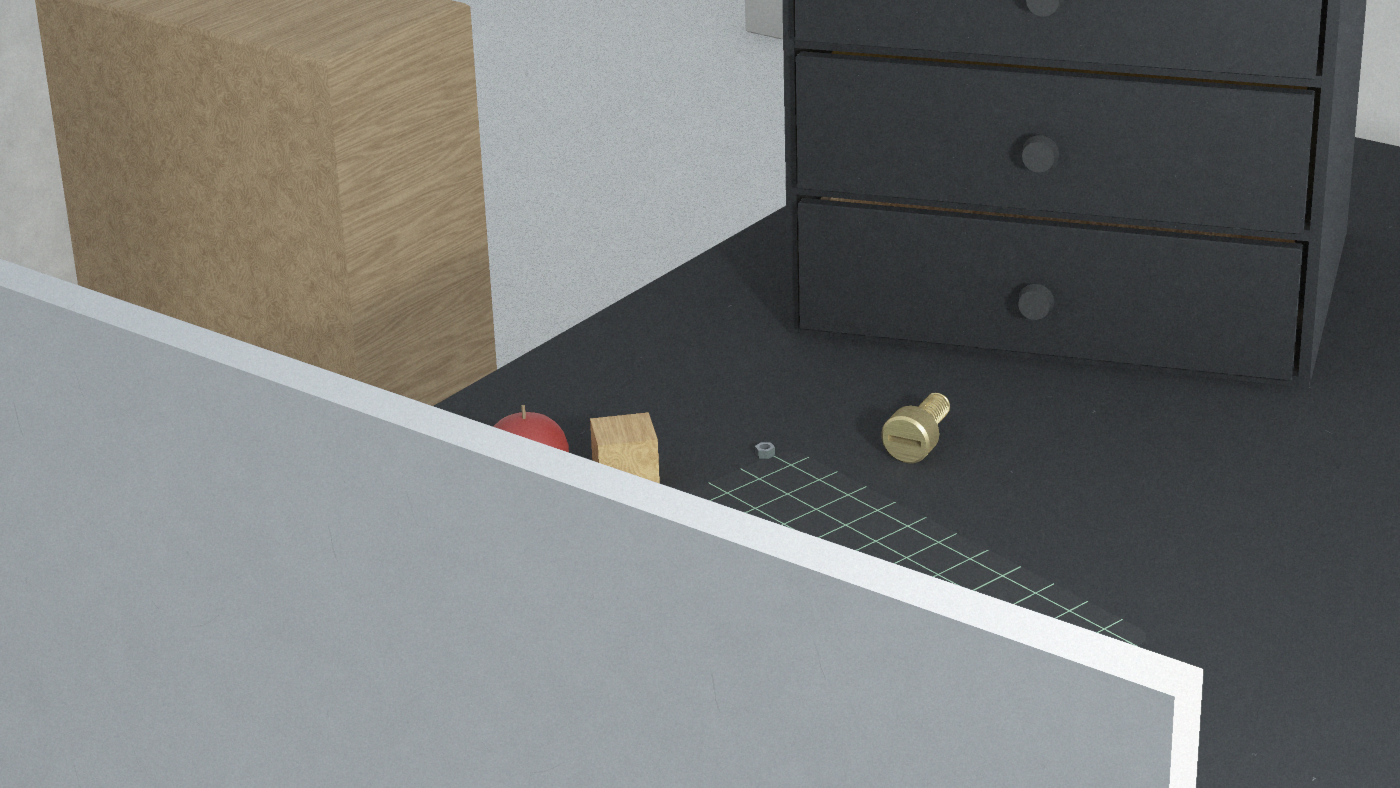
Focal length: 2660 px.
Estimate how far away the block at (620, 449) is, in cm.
188.2
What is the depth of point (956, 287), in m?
2.060
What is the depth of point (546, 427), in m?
1.891
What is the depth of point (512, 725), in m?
1.103
